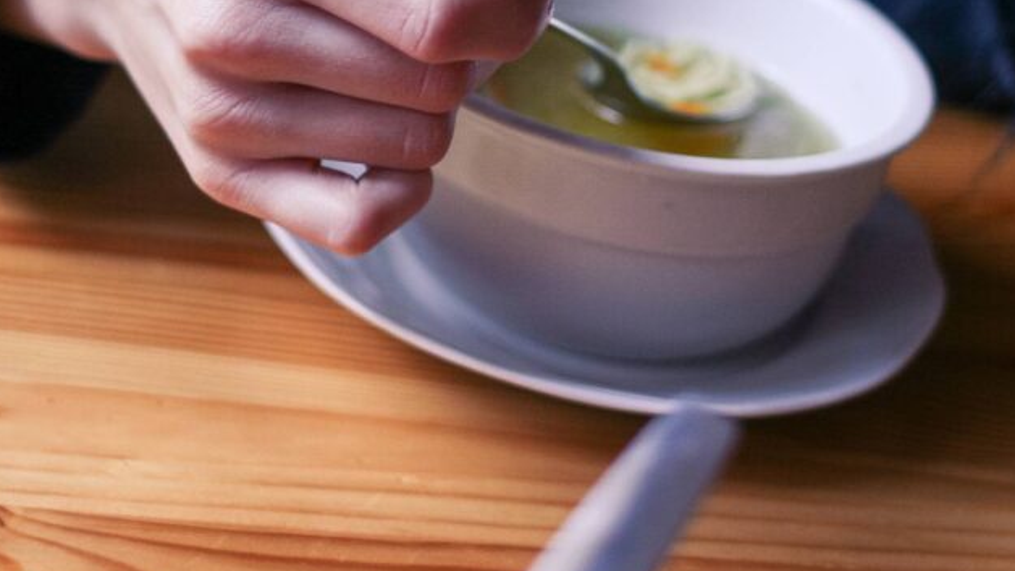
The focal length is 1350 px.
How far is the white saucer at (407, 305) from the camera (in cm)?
45.2
